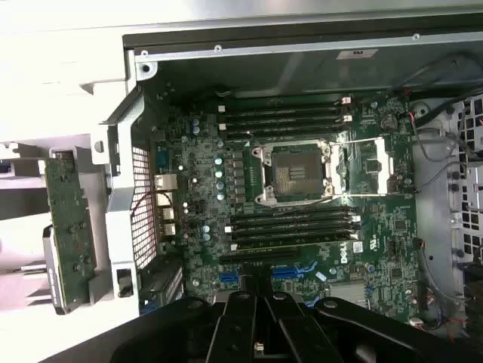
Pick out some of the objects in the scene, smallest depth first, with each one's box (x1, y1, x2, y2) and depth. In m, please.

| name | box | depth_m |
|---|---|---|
| green circuit board card | [44, 159, 96, 314] | 0.306 |
| green computer motherboard | [155, 95, 418, 321] | 0.354 |

